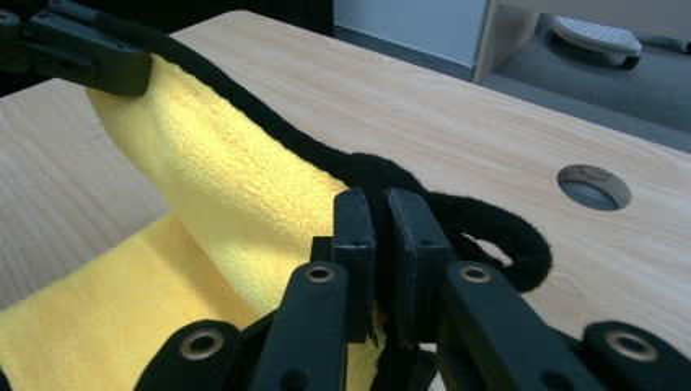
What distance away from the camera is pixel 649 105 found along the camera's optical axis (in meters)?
1.307

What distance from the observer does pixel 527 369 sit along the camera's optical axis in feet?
0.149

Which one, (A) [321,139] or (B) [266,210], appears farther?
(A) [321,139]

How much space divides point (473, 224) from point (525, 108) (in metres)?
0.309

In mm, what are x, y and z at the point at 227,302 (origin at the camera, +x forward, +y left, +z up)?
(209, 69, -63)

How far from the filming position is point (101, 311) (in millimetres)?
205

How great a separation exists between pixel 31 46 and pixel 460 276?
0.173 m

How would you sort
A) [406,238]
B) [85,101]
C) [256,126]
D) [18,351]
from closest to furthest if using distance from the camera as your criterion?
[406,238]
[256,126]
[18,351]
[85,101]

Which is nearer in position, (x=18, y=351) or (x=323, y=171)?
(x=323, y=171)

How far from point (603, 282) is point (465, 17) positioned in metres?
1.386

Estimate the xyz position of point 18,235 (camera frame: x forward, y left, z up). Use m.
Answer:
(0.261, 0.242, -0.030)

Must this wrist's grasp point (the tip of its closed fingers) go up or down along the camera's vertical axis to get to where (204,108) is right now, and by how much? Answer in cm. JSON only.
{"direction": "up", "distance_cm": 4.3}

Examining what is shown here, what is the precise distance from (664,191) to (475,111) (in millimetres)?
157

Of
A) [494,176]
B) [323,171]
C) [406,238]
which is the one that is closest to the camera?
[406,238]

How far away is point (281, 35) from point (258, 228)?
0.430 meters

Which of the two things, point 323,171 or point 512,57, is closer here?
point 323,171

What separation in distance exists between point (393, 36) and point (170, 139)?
1.648m

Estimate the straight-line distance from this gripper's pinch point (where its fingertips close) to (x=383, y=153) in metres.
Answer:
0.198

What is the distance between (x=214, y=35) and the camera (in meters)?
0.497

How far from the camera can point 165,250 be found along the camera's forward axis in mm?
236

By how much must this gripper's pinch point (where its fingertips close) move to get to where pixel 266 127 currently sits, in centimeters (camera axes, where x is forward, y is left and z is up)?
(2.0, 3.8, 3.2)

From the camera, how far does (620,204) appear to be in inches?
10.13

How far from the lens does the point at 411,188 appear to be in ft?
0.316

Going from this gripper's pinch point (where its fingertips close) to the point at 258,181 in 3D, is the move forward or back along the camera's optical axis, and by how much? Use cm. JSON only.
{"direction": "forward", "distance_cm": 1.9}

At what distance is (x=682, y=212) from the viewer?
246mm

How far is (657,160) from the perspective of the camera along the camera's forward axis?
0.930ft

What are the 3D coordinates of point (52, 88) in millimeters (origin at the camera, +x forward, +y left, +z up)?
(414, 343, 125)
